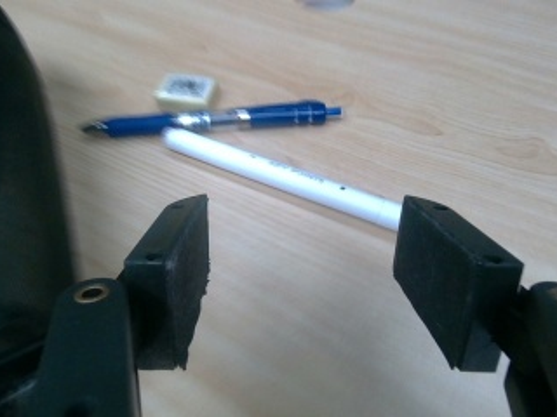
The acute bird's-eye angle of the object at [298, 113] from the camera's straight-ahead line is 87 degrees.
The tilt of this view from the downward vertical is 33 degrees.
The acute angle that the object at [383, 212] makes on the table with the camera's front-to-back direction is 64 degrees.
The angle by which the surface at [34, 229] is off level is 63 degrees.
